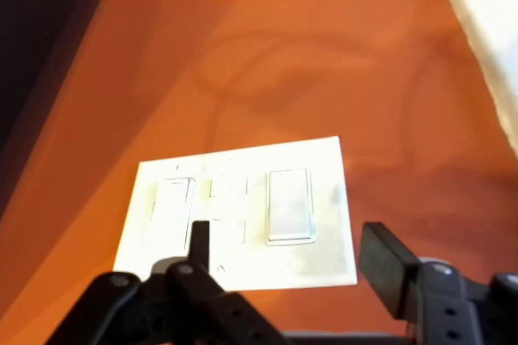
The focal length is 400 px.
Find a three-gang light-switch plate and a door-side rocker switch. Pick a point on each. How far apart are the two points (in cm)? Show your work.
Three-gang light-switch plate: at (255, 216), depth ≈ 28.1 cm
Door-side rocker switch: at (290, 205), depth ≈ 27.9 cm
Difference across the image ≈ 2.5 cm
Depth difference = 28.1 - 27.9 = 0.2 cm
Straight-line distance = √(difference across the image² + depth difference²) = √(2.5² + 0.2²) = 2.5 cm
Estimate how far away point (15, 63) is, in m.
0.399
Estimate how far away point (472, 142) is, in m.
0.269
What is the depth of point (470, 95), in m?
0.287
